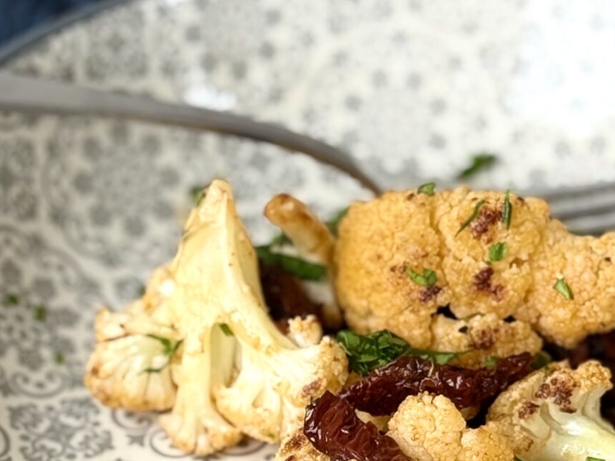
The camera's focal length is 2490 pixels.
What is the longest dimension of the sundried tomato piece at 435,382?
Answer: around 3.3 cm
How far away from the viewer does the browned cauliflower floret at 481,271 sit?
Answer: Approximately 45.0 cm.
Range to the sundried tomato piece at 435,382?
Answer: I'd estimate 43.0 cm.
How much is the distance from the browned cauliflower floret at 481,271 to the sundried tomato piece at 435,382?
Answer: It comes to 2.8 cm.
